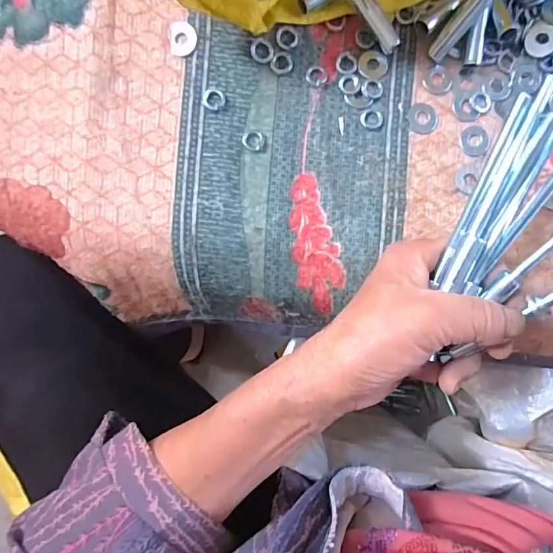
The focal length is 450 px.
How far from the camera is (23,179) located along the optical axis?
29.6 cm

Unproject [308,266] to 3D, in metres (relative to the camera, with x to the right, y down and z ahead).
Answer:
(0.022, -0.006, 0.286)

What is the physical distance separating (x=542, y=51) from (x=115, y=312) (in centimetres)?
32.4

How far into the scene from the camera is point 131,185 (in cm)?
28.8

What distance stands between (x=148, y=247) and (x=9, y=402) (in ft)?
0.424

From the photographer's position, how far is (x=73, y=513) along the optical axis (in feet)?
0.820

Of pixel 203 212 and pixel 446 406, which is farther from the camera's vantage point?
pixel 446 406

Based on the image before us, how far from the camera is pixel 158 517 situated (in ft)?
0.789

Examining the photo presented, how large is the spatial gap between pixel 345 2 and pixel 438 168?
0.381 feet

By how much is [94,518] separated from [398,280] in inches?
8.11

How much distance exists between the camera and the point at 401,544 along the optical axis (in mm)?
270

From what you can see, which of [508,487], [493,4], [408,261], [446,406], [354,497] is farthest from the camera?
[446,406]

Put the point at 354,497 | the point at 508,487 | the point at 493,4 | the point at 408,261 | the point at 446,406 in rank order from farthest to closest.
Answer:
the point at 446,406 > the point at 508,487 > the point at 354,497 > the point at 493,4 > the point at 408,261

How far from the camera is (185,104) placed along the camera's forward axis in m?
0.290

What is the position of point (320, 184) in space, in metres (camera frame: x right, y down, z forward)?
(0.029, -0.057, 0.286)

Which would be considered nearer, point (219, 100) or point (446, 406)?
point (219, 100)

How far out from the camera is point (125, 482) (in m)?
0.250

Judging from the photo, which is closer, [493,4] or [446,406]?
[493,4]

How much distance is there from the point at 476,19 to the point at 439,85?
0.041 m

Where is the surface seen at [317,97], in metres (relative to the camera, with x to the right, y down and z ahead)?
(0.027, -0.110, 0.290)

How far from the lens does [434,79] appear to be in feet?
0.945

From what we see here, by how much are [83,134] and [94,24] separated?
6.5cm

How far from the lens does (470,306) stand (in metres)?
0.218
